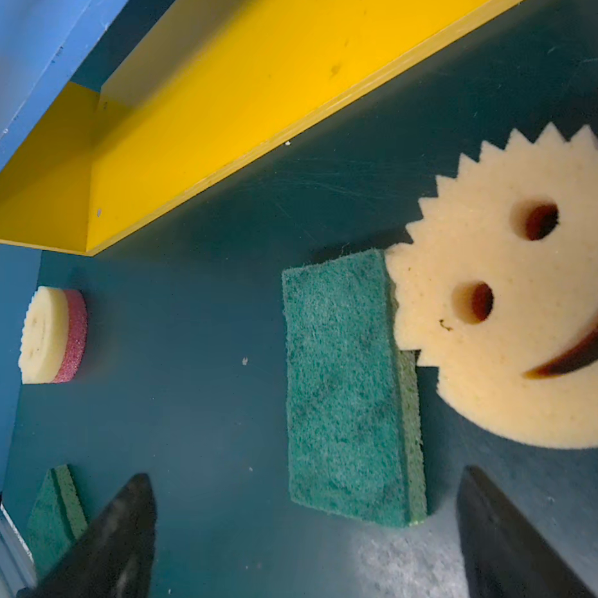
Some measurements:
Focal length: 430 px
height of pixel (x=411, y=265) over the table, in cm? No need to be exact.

4 cm

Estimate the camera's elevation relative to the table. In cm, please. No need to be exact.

20 cm

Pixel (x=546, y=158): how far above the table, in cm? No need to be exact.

4 cm

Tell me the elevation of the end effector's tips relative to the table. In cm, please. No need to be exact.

12 cm

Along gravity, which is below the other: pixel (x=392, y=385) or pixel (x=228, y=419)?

pixel (x=228, y=419)

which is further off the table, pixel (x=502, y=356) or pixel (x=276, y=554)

pixel (x=502, y=356)

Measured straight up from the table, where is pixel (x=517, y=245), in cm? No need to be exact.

4 cm

